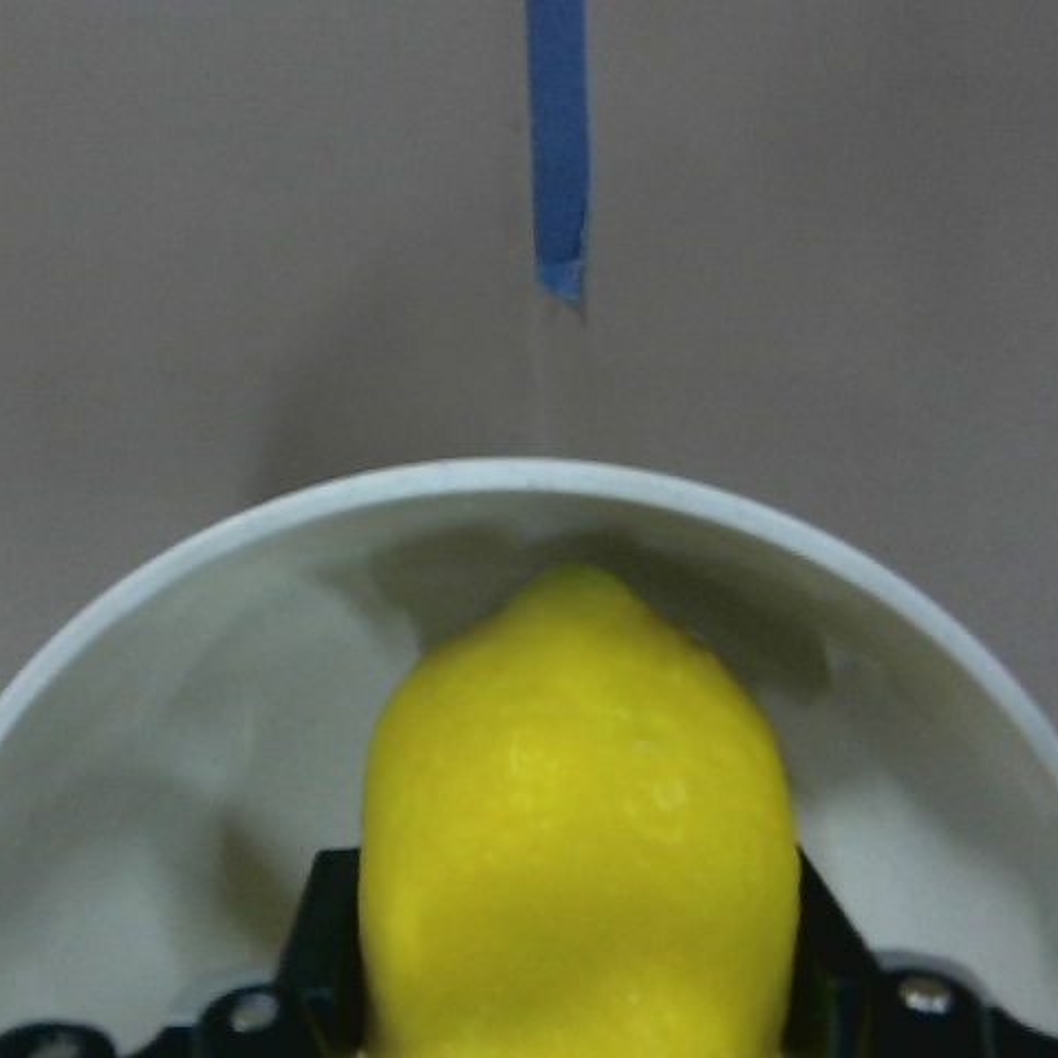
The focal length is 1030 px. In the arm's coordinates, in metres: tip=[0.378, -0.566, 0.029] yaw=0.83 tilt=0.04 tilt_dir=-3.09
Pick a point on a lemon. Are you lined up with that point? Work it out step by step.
Lemon: at (574, 814)
Spot straight below the gripper: (553, 898)
Gap right in the picture ~ 0.002 m
Gap up in the picture ~ 0.024 m
Picture right, in the arm's axes = (cos(yaw), sin(yaw)) = (cos(0.83), sin(0.83)) = (0.675, 0.738)
Picture up, in the arm's axes = (-sin(yaw), cos(yaw)) = (-0.738, 0.675)
Move = gap right * picture right + gap up * picture up = 0.002 * (0.675, 0.738) + 0.024 * (-0.738, 0.675) = (-0.016, 0.018) m
New position = tip + move = (0.378, -0.566) + (-0.016, 0.018) = (0.362, -0.548) m
Distance to move = sqrt((-0.016)**2 + 0.018**2) = 0.024 m
Lined up (within 0.02 m)? 0.024 >= 0.02, so no
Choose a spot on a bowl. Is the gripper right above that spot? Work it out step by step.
Bowl: at (102, 660)
Spot straight below the gripper: (553, 898)
Gap right in the picture ~ -0.055 m
Gap up in the picture ~ 0.046 m
Picture right, in the arm's axes = (cos(yaw), sin(yaw)) = (cos(0.83), sin(0.83)) = (0.675, 0.738)
Picture up, in the arm's axes = (-sin(yaw), cos(yaw)) = (-0.738, 0.675)
Move = gap right * picture right + gap up * picture up = -0.055 * (0.675, 0.738) + 0.046 * (-0.738, 0.675) = (-0.071, -0.010) m
New position = tip + move = (0.378, -0.566) + (-0.071, -0.010) = (0.307, -0.576) m
Distance to move = sqrt((-0.071)**2 + (-0.010)**2) = 0.072 m
Lined up (within 0.02 m)? 0.072 >= 0.02, so no
